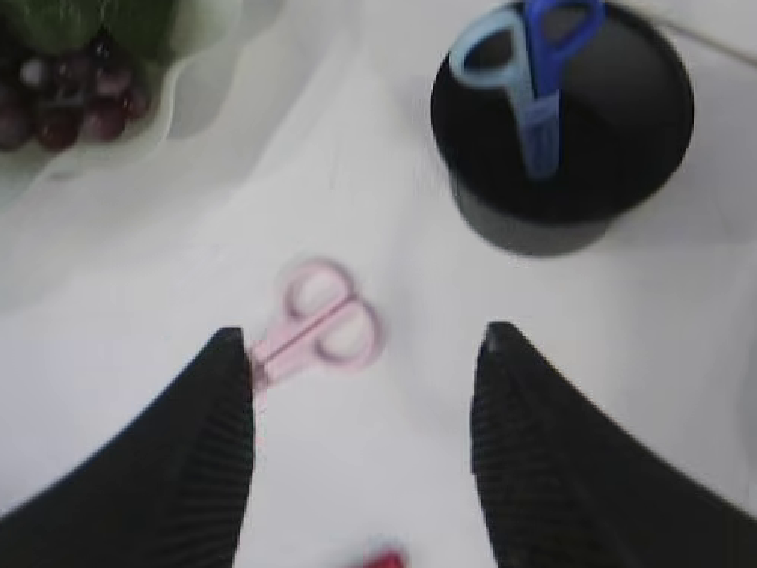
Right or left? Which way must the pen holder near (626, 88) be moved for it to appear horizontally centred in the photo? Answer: Left.
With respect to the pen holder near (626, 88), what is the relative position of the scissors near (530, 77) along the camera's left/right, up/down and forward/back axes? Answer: Left by 3.9 centimetres, up by 0.1 centimetres, back by 1.6 centimetres.
